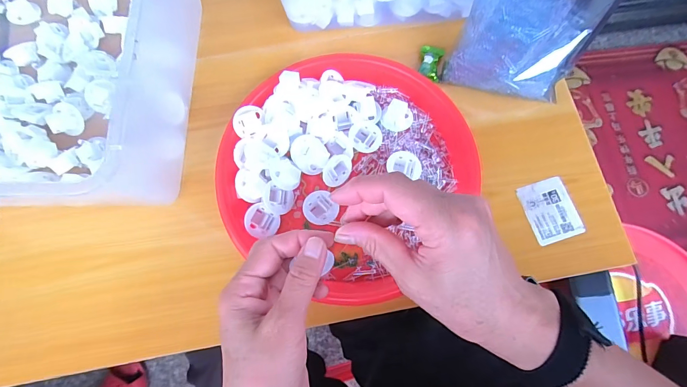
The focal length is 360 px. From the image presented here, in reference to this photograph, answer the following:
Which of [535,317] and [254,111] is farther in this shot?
[254,111]

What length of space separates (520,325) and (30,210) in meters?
0.421

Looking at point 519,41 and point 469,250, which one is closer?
point 469,250

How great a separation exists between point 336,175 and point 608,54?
1.030 meters

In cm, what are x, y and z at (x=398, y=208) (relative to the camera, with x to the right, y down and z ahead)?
(3.0, 0.8, 19.9)

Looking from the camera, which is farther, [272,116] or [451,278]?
[272,116]

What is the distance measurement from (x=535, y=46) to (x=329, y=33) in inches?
8.39

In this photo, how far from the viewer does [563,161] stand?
37.2 cm

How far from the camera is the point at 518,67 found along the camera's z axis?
0.331 meters

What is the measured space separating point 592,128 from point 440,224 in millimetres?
958

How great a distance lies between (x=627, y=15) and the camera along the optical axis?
0.955 meters

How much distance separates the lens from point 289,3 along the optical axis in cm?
36.9

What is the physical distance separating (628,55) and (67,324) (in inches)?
51.57

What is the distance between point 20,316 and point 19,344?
0.079 ft

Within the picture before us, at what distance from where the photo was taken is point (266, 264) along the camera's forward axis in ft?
0.788

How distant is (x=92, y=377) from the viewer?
76.4 cm

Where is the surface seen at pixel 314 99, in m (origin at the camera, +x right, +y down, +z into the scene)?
(-0.028, -0.091, 0.349)

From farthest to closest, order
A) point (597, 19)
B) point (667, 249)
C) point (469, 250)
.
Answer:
point (667, 249)
point (597, 19)
point (469, 250)

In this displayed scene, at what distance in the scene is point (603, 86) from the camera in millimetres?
947

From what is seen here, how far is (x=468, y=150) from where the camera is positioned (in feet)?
1.126

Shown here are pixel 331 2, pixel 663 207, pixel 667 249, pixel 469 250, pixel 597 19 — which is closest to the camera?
pixel 469 250

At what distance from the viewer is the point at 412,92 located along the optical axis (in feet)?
1.218

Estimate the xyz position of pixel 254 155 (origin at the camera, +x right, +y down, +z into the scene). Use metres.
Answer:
(-0.084, -0.036, 0.337)
